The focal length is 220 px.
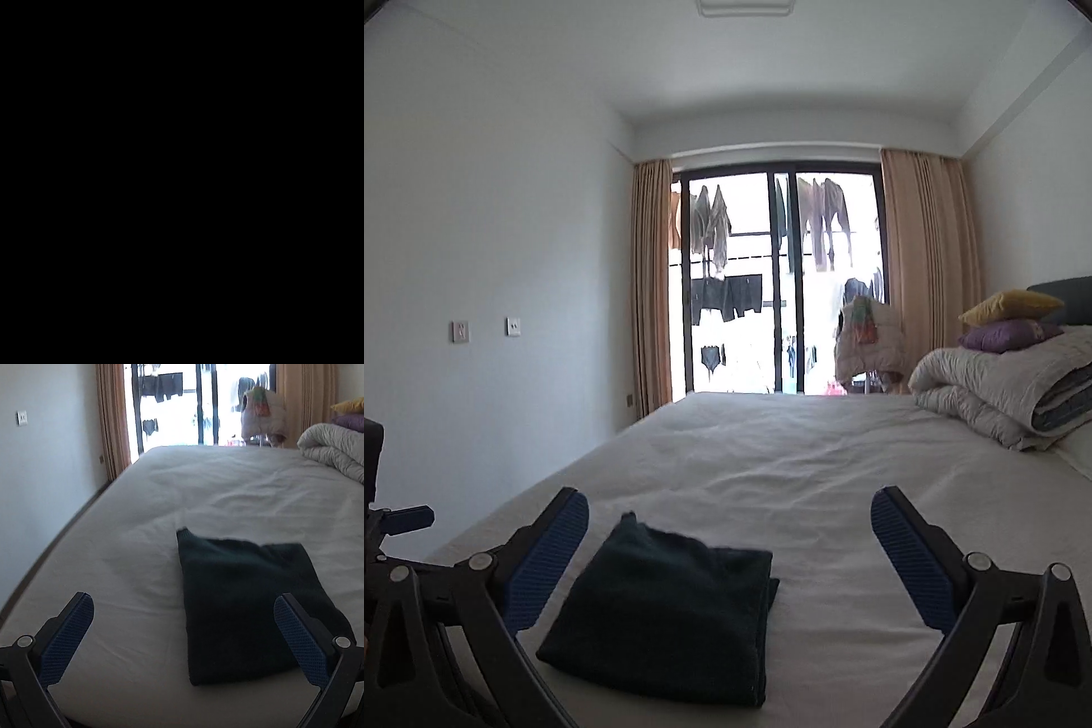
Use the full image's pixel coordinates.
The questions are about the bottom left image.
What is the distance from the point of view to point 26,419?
1138 mm

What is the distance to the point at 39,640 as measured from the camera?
72 mm

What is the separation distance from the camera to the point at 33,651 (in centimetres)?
6.6

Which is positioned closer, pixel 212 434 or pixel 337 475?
pixel 337 475

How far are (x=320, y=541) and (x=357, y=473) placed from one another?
2.688 ft

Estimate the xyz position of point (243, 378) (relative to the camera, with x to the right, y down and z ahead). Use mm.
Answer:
(783, -2115, 2123)

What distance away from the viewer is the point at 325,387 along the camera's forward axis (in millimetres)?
1951

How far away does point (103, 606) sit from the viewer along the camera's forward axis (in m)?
0.371

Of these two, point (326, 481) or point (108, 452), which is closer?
point (326, 481)

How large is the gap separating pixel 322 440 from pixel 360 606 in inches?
50.91

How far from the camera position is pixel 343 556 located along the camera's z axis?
0.436 metres

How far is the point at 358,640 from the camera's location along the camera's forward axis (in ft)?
0.838

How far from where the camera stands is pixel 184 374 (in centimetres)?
214.0

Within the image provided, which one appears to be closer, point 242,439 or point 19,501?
point 19,501

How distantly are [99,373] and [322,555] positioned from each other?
2.659 metres

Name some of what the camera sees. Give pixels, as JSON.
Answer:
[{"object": "white bed", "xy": [261, 493]}, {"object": "dark green knit garment", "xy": [247, 605]}]

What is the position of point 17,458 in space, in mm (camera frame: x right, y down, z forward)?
(-1174, -597, 1155)

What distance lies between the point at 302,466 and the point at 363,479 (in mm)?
383
